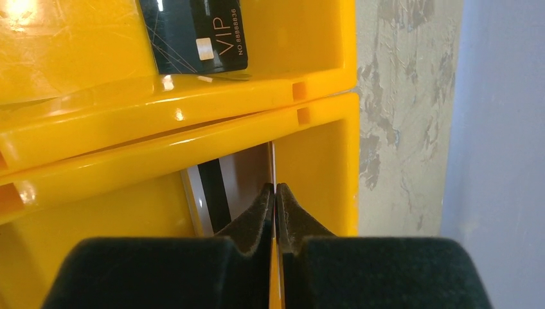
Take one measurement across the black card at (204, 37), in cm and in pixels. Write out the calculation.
True span ≈ 5.2 cm
Edge pixels: (150, 37), (244, 37)
Apparent span = 244 - 150 = 94 px
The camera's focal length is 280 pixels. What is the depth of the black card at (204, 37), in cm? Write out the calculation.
Distance = focal length × true span / apparent span = 280 × 5.2 / 94 = 15.5 cm
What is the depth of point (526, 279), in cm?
39.4
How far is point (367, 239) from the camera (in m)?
0.034
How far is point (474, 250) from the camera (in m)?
0.440
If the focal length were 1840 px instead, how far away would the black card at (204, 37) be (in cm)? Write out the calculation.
Distance = focal length × true span / apparent span = 1840 × 5.2 / 94 = 101.8 cm
